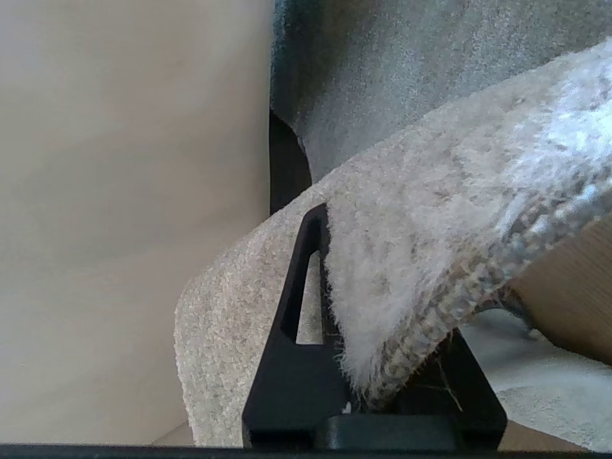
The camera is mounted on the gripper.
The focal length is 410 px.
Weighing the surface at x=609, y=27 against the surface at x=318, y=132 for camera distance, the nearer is the surface at x=609, y=27.
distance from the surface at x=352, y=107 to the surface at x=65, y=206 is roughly 0.284 metres
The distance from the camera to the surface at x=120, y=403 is 0.489 metres.
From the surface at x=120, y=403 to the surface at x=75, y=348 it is 0.164 metres.
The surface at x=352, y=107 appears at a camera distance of 0.427 metres.
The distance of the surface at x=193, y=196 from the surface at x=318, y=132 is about 0.235 metres.
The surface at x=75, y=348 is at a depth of 0.362 metres.
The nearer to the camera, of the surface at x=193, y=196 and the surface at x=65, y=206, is the surface at x=65, y=206.
